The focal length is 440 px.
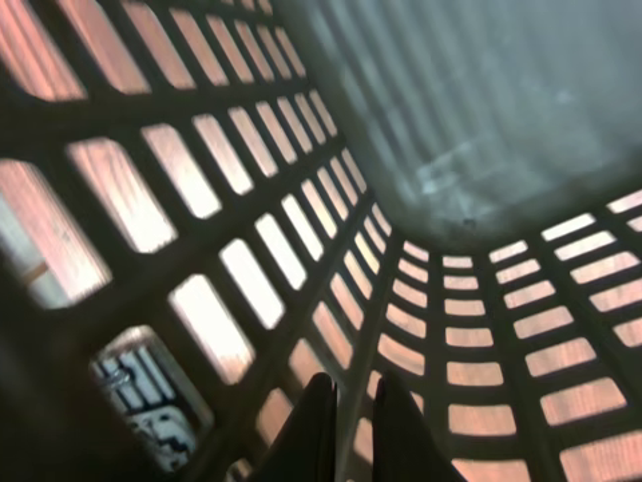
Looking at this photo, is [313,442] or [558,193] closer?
[313,442]

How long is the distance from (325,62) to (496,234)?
0.518 ft

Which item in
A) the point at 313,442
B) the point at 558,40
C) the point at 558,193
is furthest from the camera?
the point at 558,193

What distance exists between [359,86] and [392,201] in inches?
3.10

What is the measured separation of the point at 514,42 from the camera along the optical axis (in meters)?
0.247

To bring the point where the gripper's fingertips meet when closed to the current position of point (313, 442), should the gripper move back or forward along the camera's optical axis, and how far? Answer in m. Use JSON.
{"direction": "back", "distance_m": 0.026}

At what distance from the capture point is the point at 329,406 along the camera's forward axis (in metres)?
0.082

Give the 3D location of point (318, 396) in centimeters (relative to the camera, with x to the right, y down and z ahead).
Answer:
(0.0, 2.9, 8.2)

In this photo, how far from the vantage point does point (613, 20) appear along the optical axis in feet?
0.747

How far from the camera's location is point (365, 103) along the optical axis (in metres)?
0.283

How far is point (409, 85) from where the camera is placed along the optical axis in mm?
274

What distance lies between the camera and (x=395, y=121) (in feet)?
0.930

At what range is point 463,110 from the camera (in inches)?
10.69

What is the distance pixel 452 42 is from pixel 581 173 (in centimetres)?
11.4

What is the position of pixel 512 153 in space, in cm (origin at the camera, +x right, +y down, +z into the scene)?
(12.4, -5.6, 27.3)

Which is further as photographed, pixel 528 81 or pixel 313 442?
pixel 528 81

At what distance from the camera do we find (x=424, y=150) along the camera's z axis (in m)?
0.286

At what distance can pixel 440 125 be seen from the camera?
279 mm

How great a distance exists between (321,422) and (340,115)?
0.240m

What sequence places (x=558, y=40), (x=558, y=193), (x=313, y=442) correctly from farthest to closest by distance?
(x=558, y=193), (x=558, y=40), (x=313, y=442)

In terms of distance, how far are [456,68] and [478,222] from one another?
0.326 ft

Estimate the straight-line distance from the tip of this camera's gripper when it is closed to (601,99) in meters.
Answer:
0.250

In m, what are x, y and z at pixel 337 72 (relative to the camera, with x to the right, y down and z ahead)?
(0.011, -0.107, 0.278)

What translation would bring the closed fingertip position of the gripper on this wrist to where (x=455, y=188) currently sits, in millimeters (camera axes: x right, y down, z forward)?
(86, -70, 193)

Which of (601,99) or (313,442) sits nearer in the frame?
(313,442)

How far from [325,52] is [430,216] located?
0.126m
